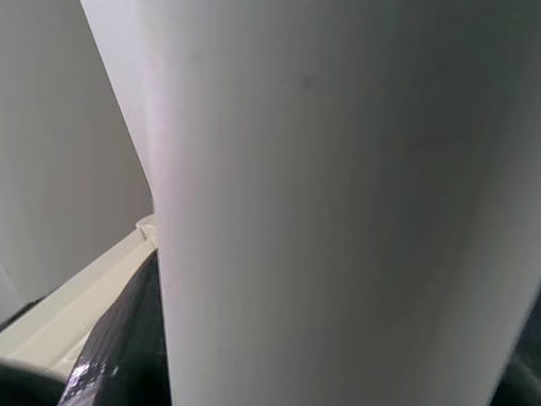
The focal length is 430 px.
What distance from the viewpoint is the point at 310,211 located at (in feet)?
0.153

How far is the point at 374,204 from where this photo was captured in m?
0.046

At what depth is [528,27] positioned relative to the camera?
42mm

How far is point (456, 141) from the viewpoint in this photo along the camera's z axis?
0.145 ft

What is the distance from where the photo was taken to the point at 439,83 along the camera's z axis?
0.042 m

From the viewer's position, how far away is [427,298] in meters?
0.051

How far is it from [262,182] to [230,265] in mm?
12

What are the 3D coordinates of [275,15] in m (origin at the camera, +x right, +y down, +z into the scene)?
(0.000, -0.018, 0.042)

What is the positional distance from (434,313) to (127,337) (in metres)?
0.041

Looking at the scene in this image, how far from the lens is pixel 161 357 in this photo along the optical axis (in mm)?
60

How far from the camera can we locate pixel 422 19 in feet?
0.134

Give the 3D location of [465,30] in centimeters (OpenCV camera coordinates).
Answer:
(1.8, -1.6, 4.1)

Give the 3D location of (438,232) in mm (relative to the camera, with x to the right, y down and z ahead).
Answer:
(18, 3, 47)

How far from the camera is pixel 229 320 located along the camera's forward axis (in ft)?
0.177

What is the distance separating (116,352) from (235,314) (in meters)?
0.019
